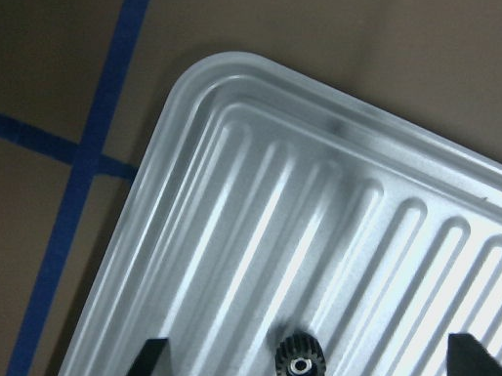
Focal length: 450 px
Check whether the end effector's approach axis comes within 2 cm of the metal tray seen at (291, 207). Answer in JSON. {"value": false}
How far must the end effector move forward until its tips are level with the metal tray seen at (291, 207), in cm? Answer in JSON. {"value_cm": 3.8}
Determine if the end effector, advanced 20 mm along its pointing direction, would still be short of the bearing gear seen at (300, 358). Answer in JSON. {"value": true}
